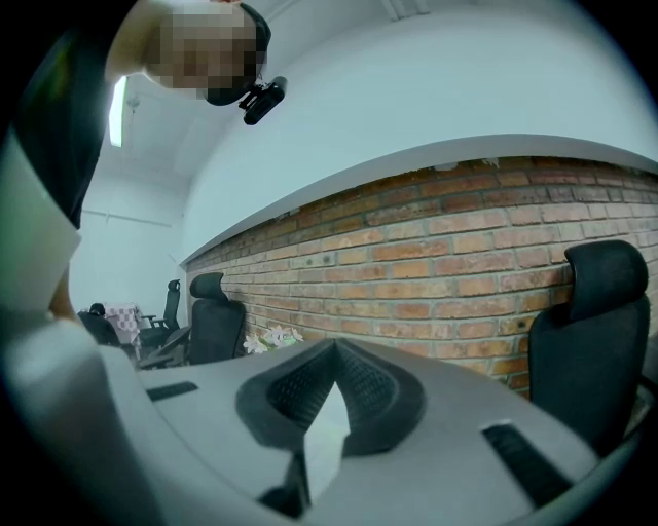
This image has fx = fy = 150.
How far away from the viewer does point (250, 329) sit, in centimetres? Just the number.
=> 84.9
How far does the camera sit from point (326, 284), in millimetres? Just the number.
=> 576
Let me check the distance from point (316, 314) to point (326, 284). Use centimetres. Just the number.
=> 13.3
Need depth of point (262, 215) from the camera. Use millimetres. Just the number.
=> 668
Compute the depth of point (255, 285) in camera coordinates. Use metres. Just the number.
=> 0.838
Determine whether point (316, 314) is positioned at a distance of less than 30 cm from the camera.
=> no
